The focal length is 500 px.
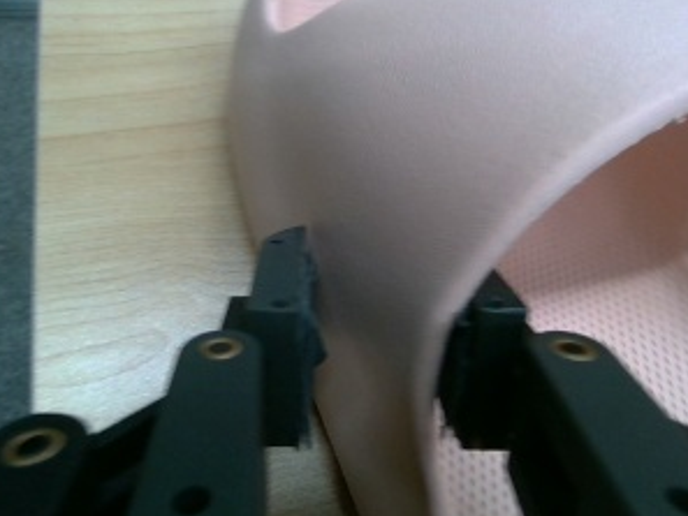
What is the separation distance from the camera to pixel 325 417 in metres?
0.109

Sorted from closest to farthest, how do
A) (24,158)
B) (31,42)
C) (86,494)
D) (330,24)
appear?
1. (86,494)
2. (330,24)
3. (24,158)
4. (31,42)

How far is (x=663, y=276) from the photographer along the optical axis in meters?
0.132

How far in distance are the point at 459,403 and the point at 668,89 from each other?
5.2 centimetres

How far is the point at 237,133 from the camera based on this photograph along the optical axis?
128 millimetres

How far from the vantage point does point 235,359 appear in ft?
0.220

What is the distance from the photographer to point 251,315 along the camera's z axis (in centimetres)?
7.3

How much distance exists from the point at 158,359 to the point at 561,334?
0.087m

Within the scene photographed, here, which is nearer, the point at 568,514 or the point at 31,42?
the point at 568,514

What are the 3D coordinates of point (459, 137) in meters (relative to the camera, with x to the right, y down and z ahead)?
(0.017, -0.018, 0.077)

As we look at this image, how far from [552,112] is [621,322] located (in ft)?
0.257

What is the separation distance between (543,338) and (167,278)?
8.9cm

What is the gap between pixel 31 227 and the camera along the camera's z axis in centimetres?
76.1

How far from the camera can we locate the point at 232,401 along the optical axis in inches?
2.33

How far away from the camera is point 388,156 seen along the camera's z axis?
0.275 feet

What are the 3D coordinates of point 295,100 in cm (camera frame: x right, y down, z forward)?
(-1.0, -3.2, 10.1)

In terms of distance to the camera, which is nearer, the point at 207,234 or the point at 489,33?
the point at 489,33

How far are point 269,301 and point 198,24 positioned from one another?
4.86 inches

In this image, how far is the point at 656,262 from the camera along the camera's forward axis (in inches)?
5.22

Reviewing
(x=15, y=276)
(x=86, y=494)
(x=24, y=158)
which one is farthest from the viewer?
(x=24, y=158)

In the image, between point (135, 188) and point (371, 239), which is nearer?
point (371, 239)

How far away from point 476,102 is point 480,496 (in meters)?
0.071

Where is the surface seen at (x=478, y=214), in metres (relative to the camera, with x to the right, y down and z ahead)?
(0.019, -0.006, 0.073)
